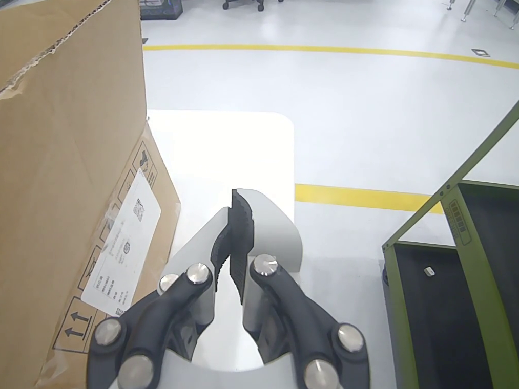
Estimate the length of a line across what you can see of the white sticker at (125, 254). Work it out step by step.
Physical size ≈ 12.8 cm
Endpoints: (101, 310), (153, 193)
Size in the image = √((153 - 101)² + (310 - 193)²) = 128 px
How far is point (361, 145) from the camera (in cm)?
128.3
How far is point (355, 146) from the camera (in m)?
1.282
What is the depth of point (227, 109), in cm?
152.2
